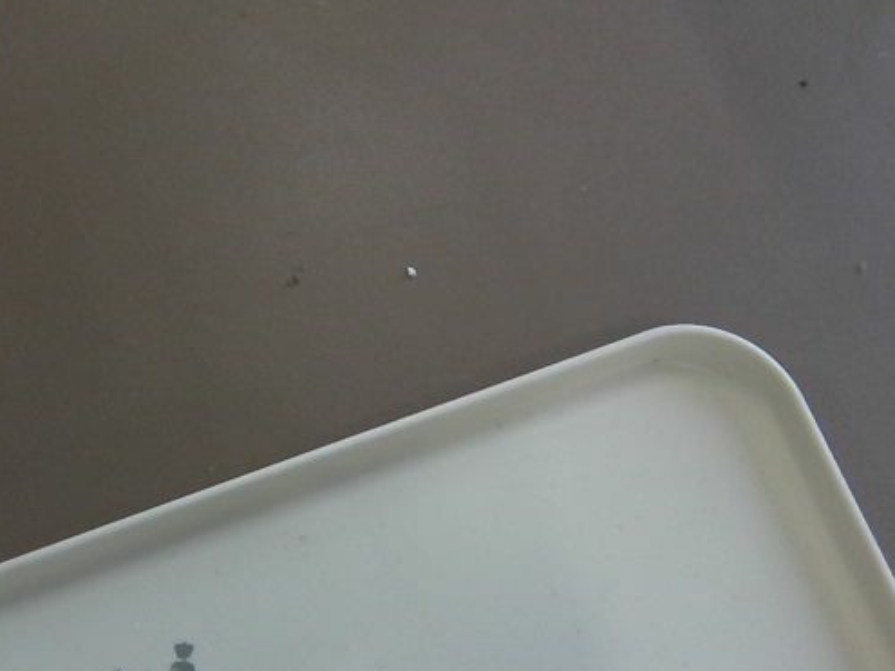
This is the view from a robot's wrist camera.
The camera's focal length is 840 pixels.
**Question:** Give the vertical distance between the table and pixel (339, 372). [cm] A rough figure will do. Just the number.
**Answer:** 0

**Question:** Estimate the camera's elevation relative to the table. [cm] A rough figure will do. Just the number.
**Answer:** 25

